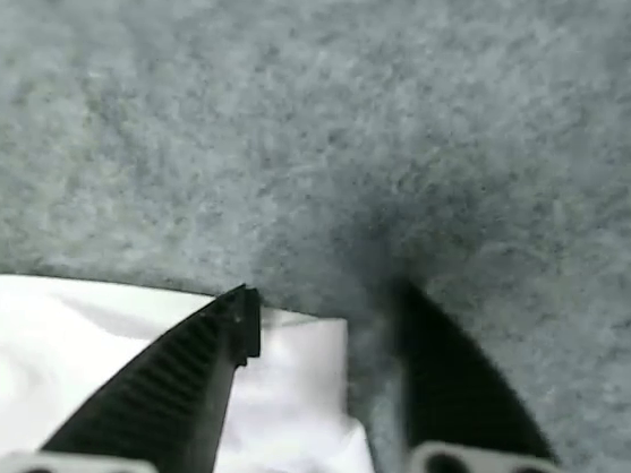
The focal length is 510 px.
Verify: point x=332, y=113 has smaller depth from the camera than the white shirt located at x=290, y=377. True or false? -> true
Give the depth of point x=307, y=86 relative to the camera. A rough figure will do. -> The camera's distance to point x=307, y=86 comes out to 105 millimetres.
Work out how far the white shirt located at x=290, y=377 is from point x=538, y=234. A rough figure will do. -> Taking depth into account, the white shirt located at x=290, y=377 and point x=538, y=234 are 71 millimetres apart.
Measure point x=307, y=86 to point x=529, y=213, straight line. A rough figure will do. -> Point x=307, y=86 and point x=529, y=213 are 56 millimetres apart.
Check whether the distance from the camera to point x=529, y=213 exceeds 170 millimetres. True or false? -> false
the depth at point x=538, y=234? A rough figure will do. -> From the lens, point x=538, y=234 is about 119 millimetres away.
